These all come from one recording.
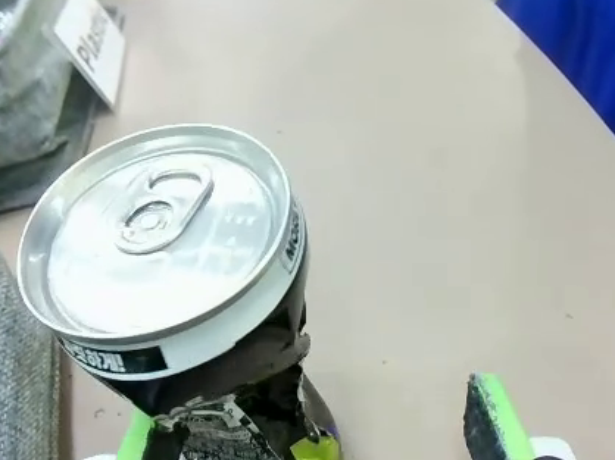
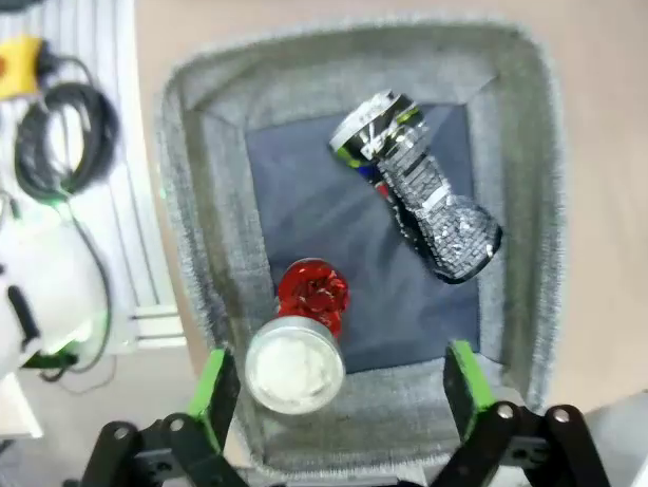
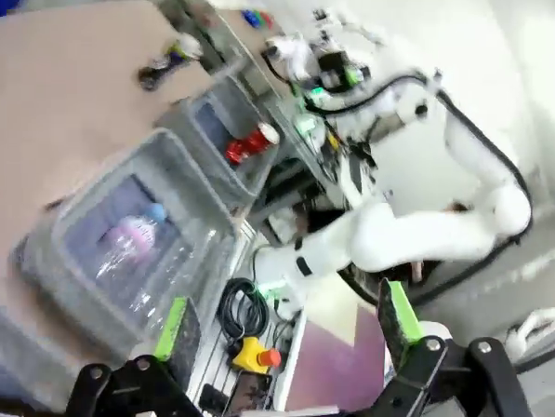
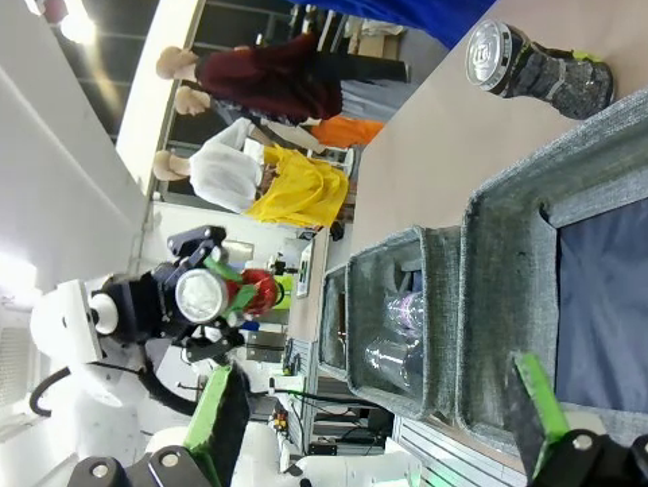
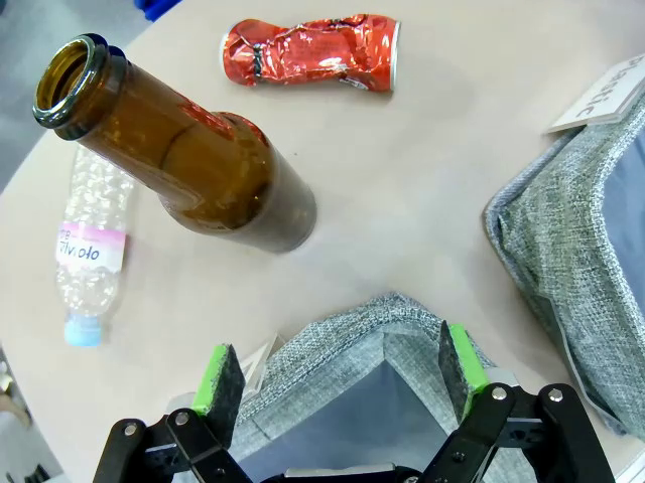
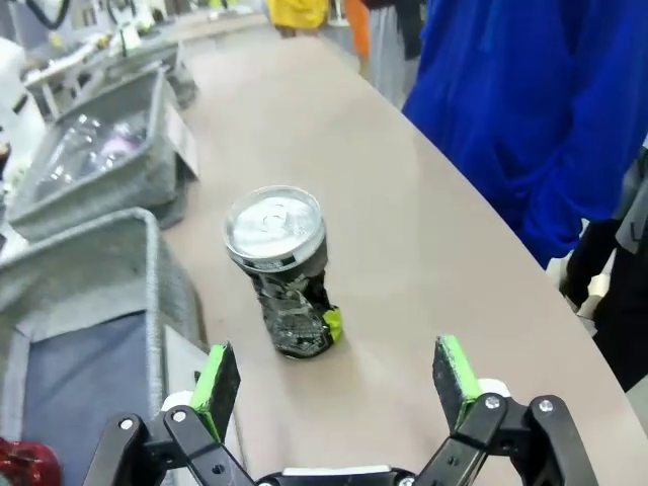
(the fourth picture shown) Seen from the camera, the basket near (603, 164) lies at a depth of 13.0in.
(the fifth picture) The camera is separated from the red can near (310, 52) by 8.7in.
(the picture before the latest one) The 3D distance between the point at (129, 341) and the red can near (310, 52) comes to 10.1in.
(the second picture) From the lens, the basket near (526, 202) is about 9.4in away.
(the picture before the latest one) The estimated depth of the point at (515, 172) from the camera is 9.0in.
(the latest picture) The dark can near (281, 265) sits 7.2in from the camera.
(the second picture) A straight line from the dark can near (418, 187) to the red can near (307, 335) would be 4.9in long.
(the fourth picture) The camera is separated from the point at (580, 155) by 12.4in.
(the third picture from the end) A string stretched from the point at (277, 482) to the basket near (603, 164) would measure 33.7in.
